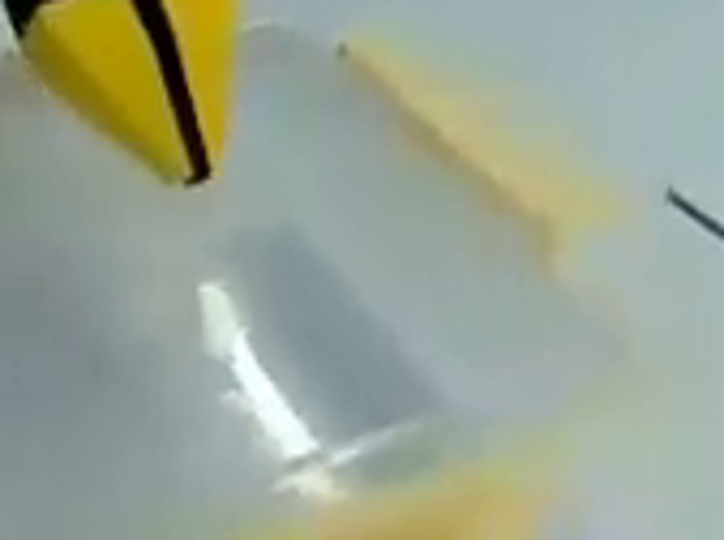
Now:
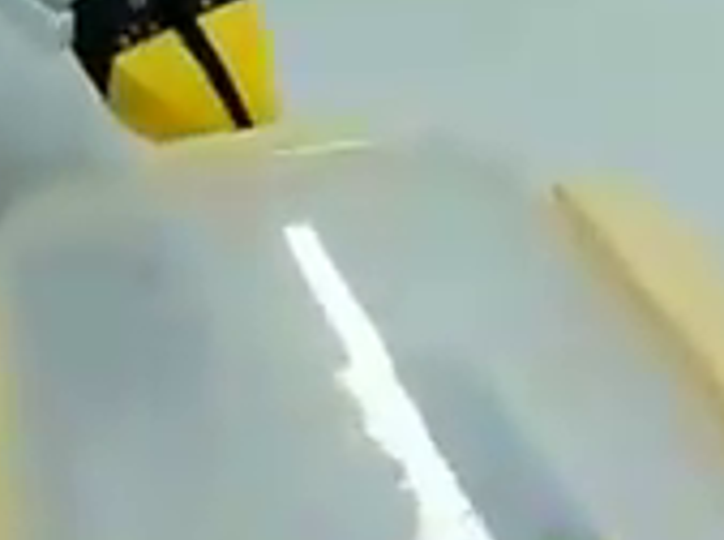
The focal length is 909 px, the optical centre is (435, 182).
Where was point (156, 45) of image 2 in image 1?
moved
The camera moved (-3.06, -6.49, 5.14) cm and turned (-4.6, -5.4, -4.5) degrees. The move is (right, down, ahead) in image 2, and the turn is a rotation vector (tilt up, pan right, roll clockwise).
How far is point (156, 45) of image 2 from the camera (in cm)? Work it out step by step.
In image 1: it moved, so can't triangulate
Depth ≈ 24.1 cm
